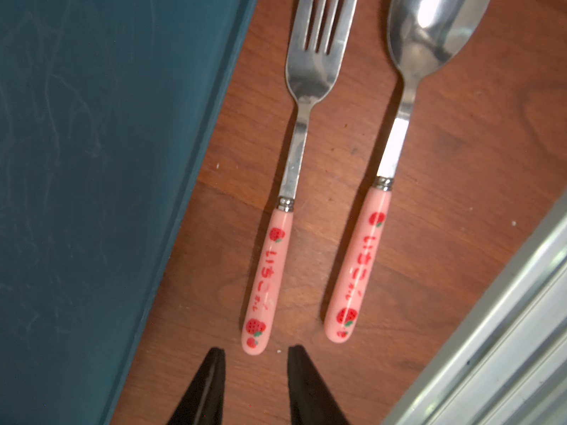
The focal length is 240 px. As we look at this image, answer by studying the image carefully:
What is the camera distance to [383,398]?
157mm

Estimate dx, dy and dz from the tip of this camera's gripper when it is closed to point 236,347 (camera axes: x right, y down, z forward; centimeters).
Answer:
(-1.9, 2.5, 4.7)

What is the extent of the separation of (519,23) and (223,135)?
5.12 inches

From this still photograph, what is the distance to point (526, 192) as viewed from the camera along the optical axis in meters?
0.13

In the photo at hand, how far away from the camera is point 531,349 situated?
0.15 meters

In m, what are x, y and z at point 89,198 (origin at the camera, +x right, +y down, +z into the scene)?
(-0.098, -0.006, 0.111)

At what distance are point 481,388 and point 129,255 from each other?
0.727ft

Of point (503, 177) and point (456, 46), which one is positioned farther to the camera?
point (503, 177)

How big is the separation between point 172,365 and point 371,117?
0.563ft

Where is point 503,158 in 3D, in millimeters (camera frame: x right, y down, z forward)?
(103, -24, 124)

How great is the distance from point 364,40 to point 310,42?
0.02 meters

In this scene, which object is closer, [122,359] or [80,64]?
[80,64]

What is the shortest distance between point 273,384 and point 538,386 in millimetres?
160

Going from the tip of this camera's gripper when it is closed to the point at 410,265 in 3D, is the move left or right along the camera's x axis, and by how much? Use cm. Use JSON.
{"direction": "right", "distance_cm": 7.7}

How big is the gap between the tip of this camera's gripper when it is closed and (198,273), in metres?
0.05

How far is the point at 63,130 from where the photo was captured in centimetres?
10.1

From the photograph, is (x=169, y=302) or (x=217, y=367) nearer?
(x=217, y=367)

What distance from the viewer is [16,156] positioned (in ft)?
0.33

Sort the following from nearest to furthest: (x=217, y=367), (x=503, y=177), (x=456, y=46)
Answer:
1. (x=217, y=367)
2. (x=456, y=46)
3. (x=503, y=177)

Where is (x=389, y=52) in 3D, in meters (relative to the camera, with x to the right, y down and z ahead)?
(0.044, -0.063, 0.107)

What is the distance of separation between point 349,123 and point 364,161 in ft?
0.06

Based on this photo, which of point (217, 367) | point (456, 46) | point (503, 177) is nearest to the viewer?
point (217, 367)

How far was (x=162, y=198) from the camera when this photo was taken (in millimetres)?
114

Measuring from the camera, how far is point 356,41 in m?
0.10

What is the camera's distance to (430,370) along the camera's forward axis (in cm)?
15.4

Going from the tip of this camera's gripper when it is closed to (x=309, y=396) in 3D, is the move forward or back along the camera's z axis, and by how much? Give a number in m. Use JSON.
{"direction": "back", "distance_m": 0.027}

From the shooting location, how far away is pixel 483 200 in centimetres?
12.9
